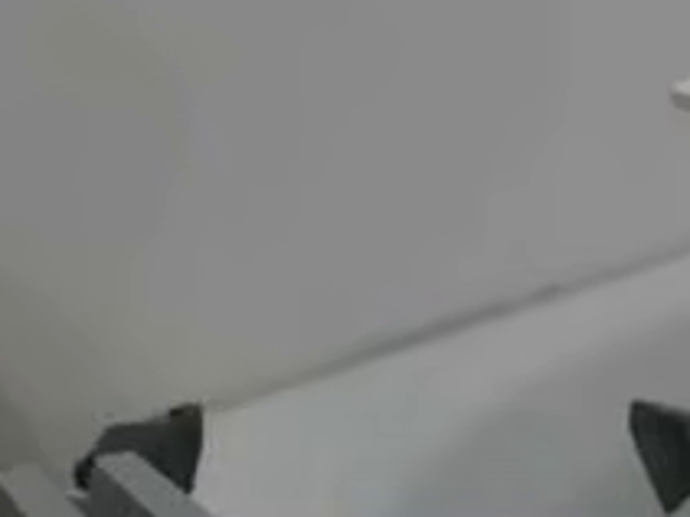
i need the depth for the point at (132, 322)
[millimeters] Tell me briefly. 743mm from the camera.
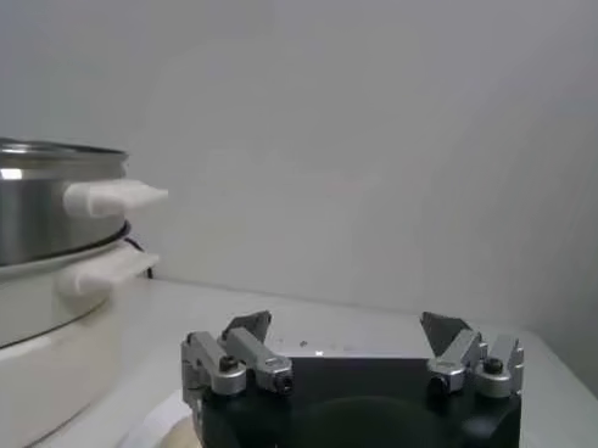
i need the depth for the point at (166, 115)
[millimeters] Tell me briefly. 658mm from the camera.
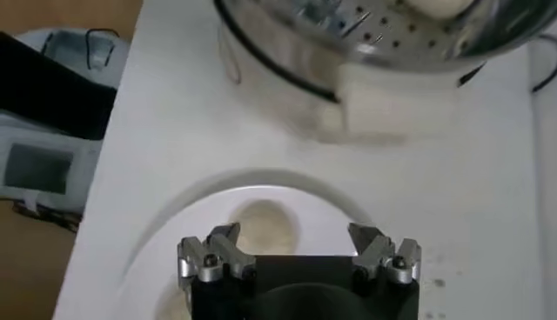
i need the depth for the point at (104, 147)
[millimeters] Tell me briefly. 353mm from the camera.
